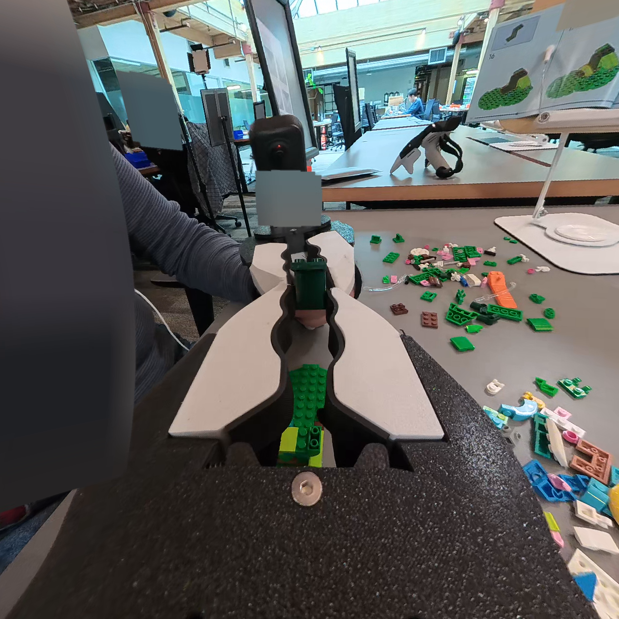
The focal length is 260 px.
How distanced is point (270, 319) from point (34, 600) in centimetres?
7.7

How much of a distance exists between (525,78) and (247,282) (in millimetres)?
506

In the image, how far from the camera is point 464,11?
15.920 feet

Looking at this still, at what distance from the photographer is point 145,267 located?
2142 mm

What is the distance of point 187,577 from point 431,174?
82.8 cm

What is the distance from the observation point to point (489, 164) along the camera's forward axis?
28.50 inches

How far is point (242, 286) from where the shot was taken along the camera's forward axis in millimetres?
344

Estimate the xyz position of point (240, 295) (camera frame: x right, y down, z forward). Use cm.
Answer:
(-9.4, -1.9, 35.3)

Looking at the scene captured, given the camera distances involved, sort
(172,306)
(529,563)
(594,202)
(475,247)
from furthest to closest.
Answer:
(172,306) → (594,202) → (475,247) → (529,563)

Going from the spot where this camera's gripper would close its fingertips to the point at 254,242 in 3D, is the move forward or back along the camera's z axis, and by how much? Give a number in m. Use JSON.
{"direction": "forward", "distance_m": 0.081}

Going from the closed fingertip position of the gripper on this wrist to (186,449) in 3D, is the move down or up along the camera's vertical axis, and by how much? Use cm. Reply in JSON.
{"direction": "down", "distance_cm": 4.2}

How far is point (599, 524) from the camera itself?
0.141 meters

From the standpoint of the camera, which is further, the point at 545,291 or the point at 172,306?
the point at 172,306

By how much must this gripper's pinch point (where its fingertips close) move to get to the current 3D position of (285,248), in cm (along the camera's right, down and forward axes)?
(-1.8, -3.6, 5.5)

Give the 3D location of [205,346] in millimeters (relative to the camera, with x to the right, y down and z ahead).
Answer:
(-35, 12, 87)

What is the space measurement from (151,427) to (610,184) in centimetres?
81.7

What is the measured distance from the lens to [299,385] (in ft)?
0.755

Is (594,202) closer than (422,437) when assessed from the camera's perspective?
No

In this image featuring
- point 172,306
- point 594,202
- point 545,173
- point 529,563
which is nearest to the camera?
point 529,563

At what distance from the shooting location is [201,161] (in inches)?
84.35

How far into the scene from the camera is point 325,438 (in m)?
0.197

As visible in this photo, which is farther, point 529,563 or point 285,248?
point 285,248

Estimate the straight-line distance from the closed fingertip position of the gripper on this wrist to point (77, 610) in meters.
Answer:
0.123

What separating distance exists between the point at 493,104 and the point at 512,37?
0.083 m

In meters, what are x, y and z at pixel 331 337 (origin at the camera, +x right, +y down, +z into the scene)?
(0.009, 0.011, 0.105)

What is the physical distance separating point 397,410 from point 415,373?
0.053 ft

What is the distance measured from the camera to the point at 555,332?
262 millimetres
